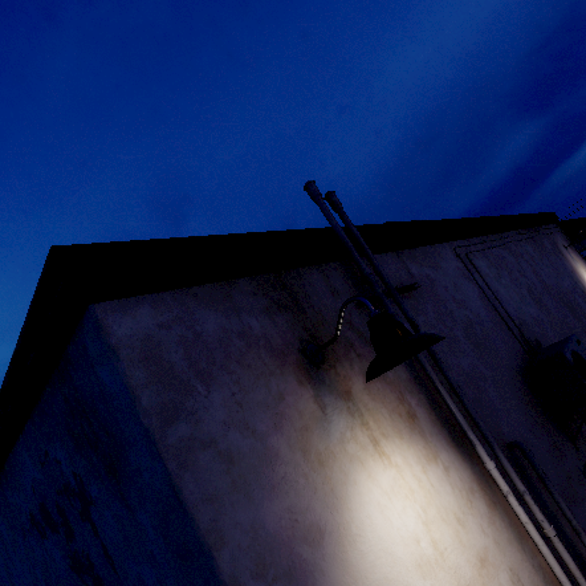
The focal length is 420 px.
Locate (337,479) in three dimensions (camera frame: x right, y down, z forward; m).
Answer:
(0.23, 0.98, 2.14)

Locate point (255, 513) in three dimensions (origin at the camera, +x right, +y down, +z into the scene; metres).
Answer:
(-0.17, 0.96, 1.76)

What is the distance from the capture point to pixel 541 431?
391 cm

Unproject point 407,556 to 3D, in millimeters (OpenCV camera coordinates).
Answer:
(600, 1387, 2143)

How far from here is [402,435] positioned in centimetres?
266

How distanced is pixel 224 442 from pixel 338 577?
80 centimetres

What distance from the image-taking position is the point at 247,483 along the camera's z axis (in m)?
1.82

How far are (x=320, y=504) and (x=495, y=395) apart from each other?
239cm

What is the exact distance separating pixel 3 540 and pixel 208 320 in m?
3.95

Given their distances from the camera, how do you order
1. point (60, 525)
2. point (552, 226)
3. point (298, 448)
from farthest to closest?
point (552, 226), point (60, 525), point (298, 448)

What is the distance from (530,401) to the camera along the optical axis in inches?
162

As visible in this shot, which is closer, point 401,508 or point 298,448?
point 298,448

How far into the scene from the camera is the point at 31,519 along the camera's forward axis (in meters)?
3.15

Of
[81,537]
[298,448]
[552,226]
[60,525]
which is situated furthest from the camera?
[552,226]

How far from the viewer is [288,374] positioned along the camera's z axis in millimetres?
2346

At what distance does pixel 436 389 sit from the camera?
304 centimetres

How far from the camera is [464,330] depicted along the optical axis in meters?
4.07

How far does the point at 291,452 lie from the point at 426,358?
66.9 inches

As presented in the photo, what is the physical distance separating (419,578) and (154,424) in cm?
160

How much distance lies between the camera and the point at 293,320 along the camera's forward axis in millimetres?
2635

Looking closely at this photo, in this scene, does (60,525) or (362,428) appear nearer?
(362,428)

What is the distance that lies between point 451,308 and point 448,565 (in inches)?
94.7

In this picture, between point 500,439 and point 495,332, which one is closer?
point 500,439
